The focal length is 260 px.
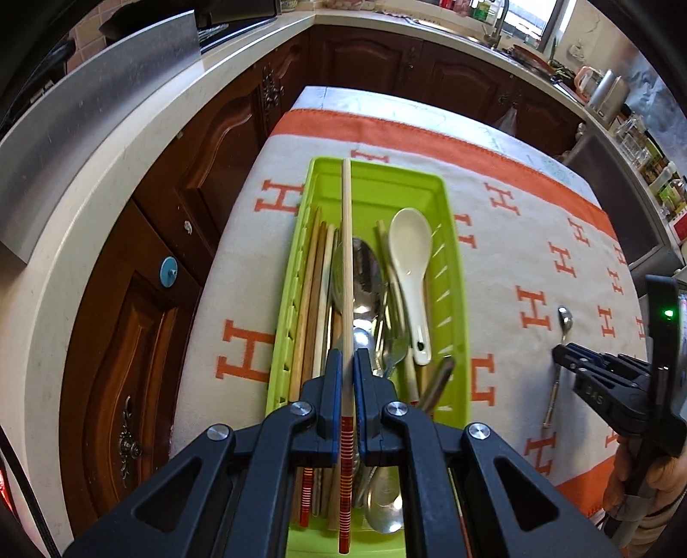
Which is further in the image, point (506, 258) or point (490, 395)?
point (506, 258)

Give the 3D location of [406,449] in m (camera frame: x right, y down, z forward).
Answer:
(0.018, 0.045, 0.064)

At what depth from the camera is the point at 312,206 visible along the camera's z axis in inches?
8.39

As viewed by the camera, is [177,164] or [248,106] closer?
[177,164]

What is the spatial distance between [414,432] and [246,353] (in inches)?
5.68

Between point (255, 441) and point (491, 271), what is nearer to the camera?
point (255, 441)

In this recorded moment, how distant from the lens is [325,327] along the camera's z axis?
0.615 feet

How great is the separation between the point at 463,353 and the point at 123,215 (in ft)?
0.98

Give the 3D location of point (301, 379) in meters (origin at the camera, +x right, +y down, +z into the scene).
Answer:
(-0.028, 0.060, 0.171)

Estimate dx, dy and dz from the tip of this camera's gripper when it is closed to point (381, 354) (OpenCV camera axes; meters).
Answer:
(0.028, 0.010, 0.051)

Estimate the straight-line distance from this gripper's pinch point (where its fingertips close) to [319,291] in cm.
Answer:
7.8

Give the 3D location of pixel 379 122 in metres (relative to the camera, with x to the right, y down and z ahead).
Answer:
(0.053, -0.237, 0.314)

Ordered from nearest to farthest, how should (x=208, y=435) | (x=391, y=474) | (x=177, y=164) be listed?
(x=208, y=435) < (x=391, y=474) < (x=177, y=164)

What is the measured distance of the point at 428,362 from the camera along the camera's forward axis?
17.6 centimetres

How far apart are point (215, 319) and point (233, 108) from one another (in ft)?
1.16

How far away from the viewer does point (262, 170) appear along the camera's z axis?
253 millimetres

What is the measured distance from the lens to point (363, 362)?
0.357 feet

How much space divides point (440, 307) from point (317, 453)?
150 mm

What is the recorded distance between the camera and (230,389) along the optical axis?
168 millimetres

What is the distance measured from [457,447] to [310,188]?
19.4 centimetres

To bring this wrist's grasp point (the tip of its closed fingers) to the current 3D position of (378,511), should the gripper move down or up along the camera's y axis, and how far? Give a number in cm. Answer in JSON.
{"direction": "down", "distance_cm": 10.9}

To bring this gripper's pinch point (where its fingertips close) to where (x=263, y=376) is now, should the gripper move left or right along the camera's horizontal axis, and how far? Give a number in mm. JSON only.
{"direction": "left", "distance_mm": 55}

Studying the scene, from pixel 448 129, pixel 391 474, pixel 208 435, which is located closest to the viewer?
pixel 208 435

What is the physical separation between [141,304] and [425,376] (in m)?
0.29

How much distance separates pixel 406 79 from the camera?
66.6cm

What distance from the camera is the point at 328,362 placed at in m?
0.11

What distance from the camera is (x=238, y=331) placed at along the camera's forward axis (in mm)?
185
